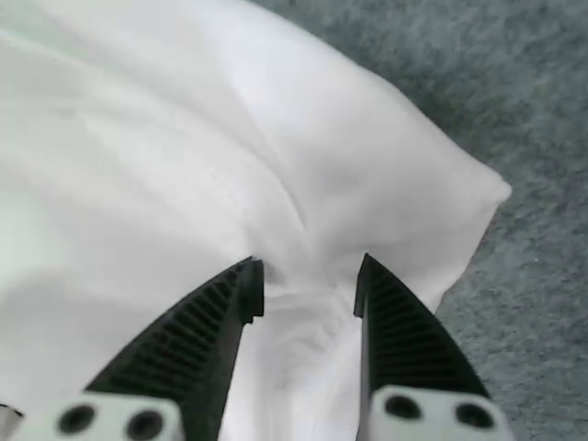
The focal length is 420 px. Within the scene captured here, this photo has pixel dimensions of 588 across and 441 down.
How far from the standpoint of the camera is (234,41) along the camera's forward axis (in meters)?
0.097

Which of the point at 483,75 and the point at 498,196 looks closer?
the point at 483,75

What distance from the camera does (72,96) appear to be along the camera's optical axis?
0.107m

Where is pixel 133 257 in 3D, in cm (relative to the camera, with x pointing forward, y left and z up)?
(13.8, 5.1, -1.4)

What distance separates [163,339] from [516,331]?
5.44 inches

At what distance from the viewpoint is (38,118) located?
4.35 inches

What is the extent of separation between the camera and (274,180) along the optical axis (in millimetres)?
119

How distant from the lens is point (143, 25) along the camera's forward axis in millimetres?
95

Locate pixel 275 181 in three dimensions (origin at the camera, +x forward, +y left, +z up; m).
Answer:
(0.119, 0.004, 0.010)

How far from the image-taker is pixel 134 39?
97mm

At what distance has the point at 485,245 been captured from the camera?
135 mm

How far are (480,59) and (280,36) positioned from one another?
47 millimetres

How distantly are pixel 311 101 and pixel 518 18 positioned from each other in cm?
4.9

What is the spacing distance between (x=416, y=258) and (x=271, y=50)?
78 mm

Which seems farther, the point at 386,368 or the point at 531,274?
the point at 531,274

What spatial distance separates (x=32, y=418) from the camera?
0.072 metres

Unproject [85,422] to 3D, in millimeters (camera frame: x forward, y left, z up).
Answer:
(74, 36, -36)

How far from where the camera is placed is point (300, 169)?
0.116m

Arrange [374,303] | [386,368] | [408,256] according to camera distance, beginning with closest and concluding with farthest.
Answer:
[386,368] → [374,303] → [408,256]

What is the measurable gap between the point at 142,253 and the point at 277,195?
0.165 feet

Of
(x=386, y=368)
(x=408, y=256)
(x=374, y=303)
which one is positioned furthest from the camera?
(x=408, y=256)

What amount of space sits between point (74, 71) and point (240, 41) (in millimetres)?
42

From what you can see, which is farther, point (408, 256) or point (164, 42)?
point (408, 256)
